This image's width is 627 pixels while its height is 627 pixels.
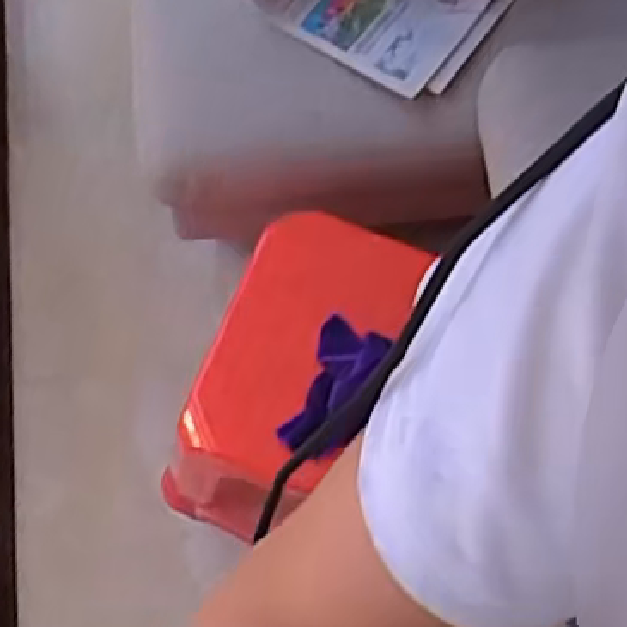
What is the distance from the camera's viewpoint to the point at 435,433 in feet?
0.984

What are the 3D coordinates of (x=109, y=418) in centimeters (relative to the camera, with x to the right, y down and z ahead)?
(-29.6, 15.1, 142.1)

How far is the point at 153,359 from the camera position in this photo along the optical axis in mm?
1414

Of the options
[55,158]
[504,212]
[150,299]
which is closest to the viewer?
[504,212]

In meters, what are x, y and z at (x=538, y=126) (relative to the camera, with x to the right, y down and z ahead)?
(0.248, -0.207, 1.084)

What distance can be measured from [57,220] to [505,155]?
60.0 cm

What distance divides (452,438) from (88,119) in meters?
1.388

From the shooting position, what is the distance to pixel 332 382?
917mm

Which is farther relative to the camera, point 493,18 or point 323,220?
point 493,18

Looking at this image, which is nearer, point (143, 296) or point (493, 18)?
point (493, 18)

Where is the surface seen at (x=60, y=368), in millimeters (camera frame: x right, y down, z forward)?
(-361, 78, 1392)

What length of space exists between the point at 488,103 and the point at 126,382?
669 millimetres

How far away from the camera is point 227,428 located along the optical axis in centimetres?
93.7

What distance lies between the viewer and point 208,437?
94.1cm

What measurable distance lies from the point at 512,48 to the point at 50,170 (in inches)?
24.18

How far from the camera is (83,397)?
4.616 feet

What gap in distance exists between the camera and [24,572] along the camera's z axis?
1393 mm

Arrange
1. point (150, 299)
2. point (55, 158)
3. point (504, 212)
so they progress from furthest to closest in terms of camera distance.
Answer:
point (150, 299) → point (55, 158) → point (504, 212)

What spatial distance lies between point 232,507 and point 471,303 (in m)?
0.948

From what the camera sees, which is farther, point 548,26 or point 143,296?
point 143,296

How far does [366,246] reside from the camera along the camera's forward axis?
96.1 cm

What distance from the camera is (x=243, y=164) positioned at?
3.606ft

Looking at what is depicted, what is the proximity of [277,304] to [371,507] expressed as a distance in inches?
24.38
